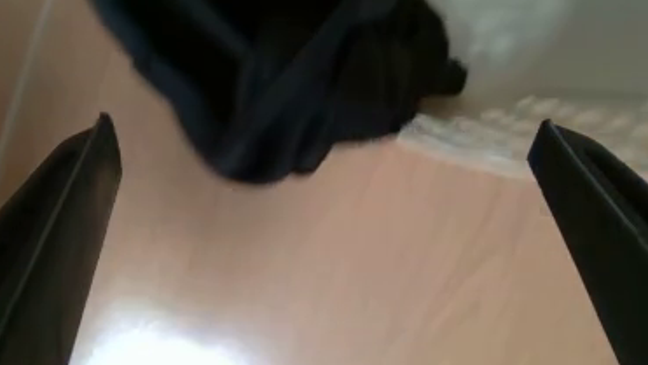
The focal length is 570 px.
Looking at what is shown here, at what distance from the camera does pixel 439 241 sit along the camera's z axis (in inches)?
24.11

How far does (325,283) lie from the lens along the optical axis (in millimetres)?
616

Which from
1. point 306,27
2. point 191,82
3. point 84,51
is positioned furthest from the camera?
point 84,51

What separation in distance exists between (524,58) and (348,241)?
25.3 centimetres

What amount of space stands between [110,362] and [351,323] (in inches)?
10.77

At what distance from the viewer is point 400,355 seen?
0.631m

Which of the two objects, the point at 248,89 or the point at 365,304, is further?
the point at 365,304

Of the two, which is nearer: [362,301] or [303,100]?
[303,100]

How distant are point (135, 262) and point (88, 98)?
183mm

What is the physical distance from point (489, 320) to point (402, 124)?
42.8 cm

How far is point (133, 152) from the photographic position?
0.586 meters

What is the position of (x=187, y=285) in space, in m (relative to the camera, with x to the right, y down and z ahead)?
(-0.149, 0.113, 0.613)

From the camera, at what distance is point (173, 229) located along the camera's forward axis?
0.602 metres

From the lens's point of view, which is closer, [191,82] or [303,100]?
[303,100]

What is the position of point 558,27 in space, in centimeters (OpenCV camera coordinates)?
(21.8, -14.5, 53.8)

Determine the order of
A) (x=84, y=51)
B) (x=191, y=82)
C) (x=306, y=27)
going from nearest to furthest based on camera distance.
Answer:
(x=306, y=27) < (x=191, y=82) < (x=84, y=51)

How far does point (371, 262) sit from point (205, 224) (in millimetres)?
182

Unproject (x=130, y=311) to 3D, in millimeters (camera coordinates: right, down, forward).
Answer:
(-215, 143, 615)

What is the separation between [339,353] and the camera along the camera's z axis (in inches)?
24.76

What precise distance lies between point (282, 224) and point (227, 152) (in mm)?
311

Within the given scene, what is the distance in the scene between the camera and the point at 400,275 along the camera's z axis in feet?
2.025

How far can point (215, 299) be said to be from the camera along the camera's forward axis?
61.6 cm

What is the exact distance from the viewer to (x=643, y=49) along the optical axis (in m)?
0.426
